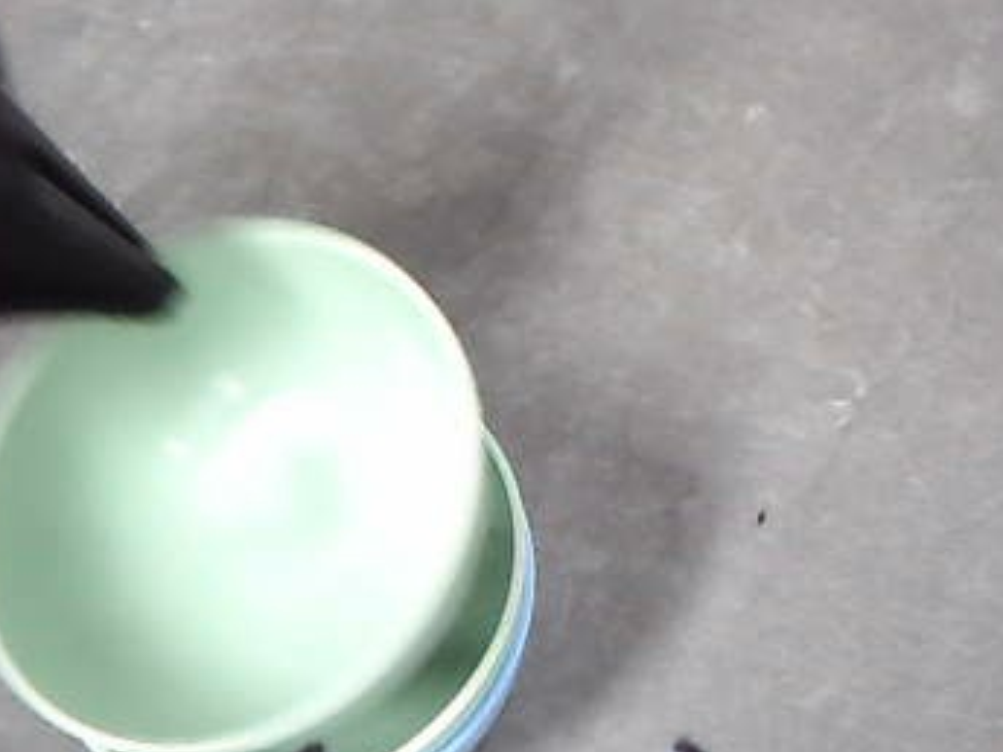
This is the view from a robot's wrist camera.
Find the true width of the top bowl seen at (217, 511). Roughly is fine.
About 5 inches

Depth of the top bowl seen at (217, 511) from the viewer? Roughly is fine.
About 14 inches

